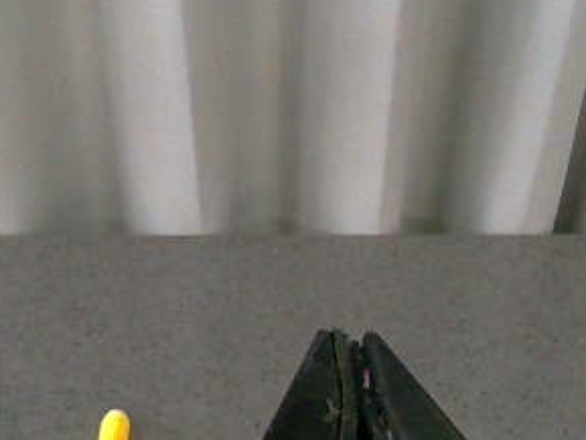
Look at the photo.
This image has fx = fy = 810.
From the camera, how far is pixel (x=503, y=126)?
60.2 cm

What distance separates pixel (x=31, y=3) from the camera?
55.9 cm

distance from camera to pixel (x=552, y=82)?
55.2 cm

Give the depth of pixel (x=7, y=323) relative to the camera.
54.0 cm

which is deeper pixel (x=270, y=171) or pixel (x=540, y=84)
pixel (x=270, y=171)

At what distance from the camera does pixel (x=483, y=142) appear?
62.5 cm

